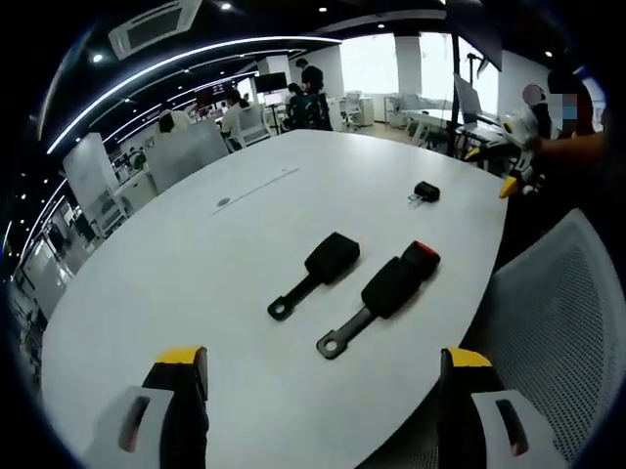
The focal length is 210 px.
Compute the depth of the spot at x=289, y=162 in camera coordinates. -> 0.653m.
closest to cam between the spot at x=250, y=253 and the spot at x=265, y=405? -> The spot at x=265, y=405.
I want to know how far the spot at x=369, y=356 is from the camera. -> 0.213m.
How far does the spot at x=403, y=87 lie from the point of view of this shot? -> 3.025m.
